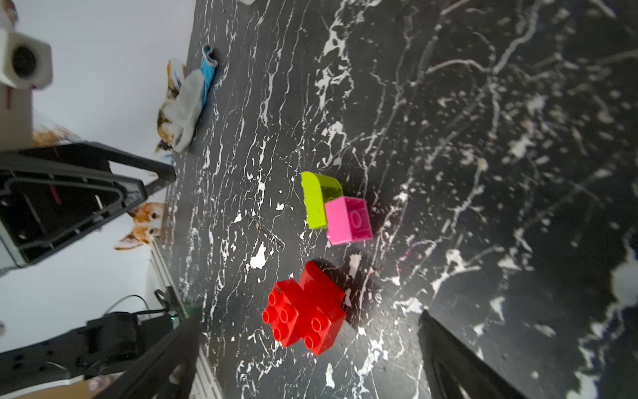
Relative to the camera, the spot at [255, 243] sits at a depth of 299 mm.
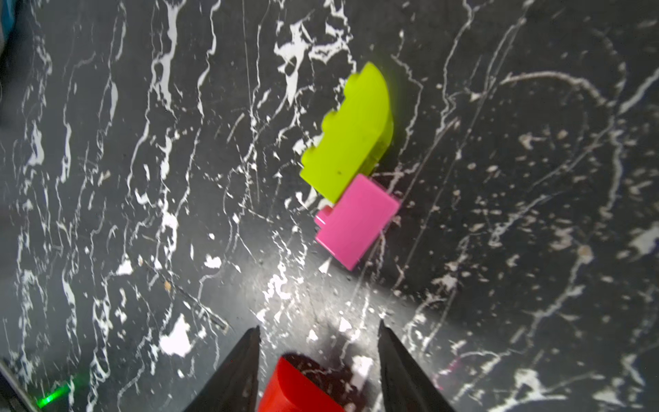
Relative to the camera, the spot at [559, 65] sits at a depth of 92 mm.
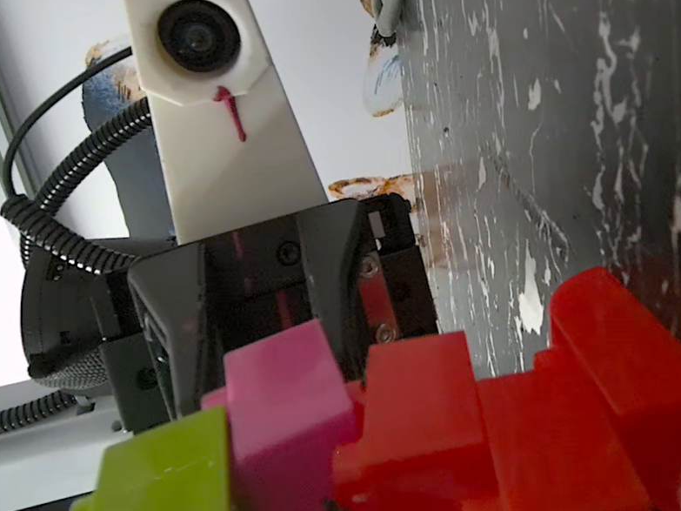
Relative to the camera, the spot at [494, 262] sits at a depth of 260 mm.
